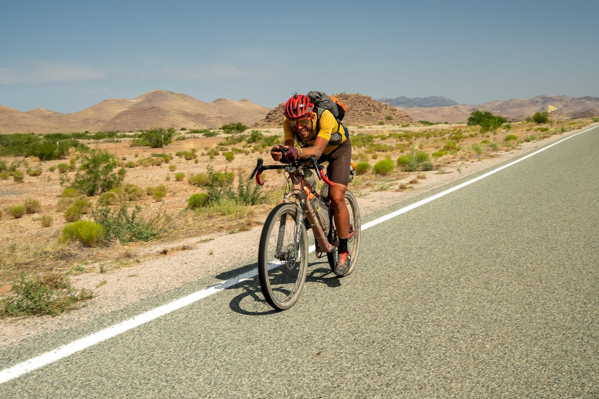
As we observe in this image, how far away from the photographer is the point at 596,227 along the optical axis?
697 cm

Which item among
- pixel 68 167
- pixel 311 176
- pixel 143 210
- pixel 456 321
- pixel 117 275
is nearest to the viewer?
pixel 456 321

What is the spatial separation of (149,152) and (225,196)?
99.3 feet

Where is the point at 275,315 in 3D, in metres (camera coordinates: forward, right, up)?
(4.23, -0.21, -1.00)

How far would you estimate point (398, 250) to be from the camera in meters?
6.18

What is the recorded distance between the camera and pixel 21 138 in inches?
1702

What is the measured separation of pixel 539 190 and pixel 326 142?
25.5 feet

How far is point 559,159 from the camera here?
16983 millimetres

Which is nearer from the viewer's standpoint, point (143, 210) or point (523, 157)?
point (143, 210)

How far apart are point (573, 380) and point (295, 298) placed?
226 cm

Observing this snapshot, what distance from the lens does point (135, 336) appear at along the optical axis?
3.87 meters

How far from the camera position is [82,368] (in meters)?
3.38

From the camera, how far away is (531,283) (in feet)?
15.6

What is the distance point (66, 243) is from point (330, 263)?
180 inches

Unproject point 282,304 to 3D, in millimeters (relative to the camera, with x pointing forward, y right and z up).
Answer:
(4239, -148, -913)

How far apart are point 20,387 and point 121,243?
14.8 feet

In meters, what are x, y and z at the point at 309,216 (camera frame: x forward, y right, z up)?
(4.68, 0.09, -0.17)

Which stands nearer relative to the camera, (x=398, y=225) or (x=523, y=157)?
(x=398, y=225)

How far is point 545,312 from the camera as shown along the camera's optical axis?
406 centimetres

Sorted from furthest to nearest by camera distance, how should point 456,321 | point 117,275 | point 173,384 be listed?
point 117,275, point 456,321, point 173,384

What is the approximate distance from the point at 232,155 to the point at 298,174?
26221mm

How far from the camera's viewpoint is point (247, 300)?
458cm

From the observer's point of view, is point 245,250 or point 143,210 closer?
point 245,250
